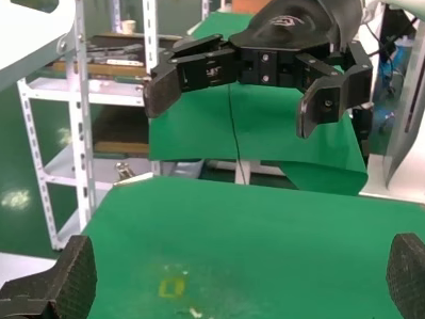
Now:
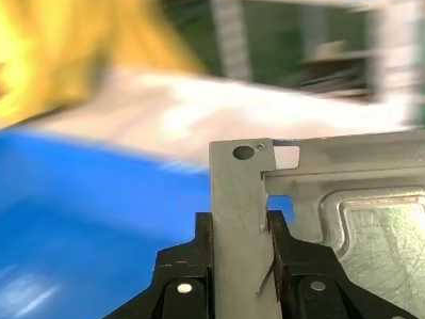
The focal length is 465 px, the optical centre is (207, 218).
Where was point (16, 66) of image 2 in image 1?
out of view
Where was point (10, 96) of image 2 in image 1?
out of view
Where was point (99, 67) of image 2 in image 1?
out of view
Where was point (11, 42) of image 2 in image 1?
out of view
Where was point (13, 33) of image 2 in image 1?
out of view
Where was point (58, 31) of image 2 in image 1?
out of view
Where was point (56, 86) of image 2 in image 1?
out of view
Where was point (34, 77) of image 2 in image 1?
out of view
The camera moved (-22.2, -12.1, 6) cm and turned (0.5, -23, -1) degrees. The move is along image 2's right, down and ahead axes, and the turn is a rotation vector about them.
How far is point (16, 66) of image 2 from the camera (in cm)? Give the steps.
Match in image 1: out of view, so can't triangulate
Depth ≈ 93.5 cm
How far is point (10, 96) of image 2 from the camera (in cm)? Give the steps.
Match in image 1: out of view, so can't triangulate
Depth ≈ 96.2 cm
